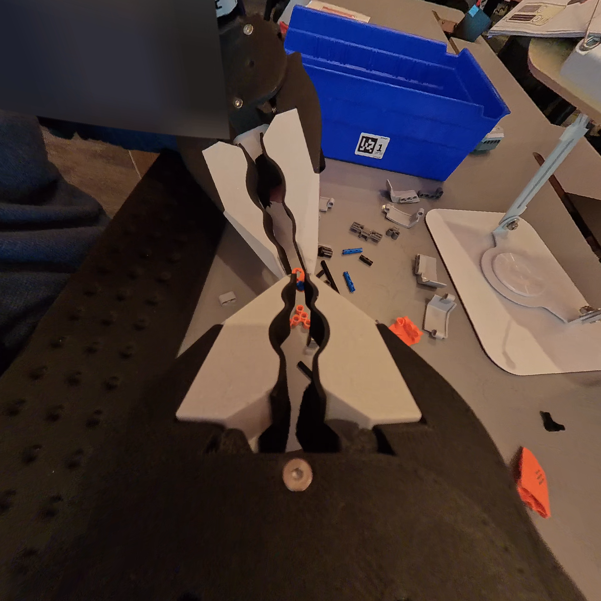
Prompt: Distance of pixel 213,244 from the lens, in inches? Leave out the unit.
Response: 10.0

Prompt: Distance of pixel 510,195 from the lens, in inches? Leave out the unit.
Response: 15.7

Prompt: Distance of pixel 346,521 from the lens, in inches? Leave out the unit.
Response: 1.7

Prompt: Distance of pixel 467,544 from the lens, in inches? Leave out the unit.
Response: 1.6

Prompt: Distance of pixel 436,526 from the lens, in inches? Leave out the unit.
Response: 1.7

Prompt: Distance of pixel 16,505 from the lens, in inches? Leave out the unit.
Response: 5.3

